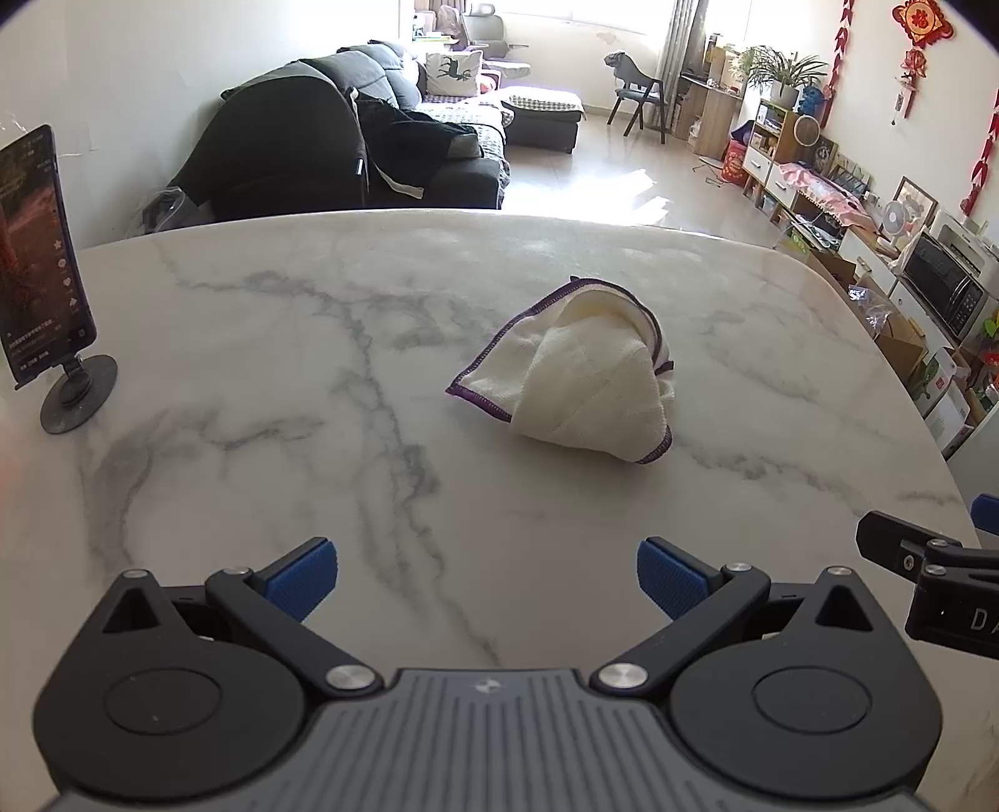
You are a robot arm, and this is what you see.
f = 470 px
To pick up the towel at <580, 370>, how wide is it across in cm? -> 11.3 centimetres
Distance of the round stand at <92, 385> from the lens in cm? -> 26.0 centimetres
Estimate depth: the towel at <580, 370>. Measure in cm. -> 23.5 centimetres
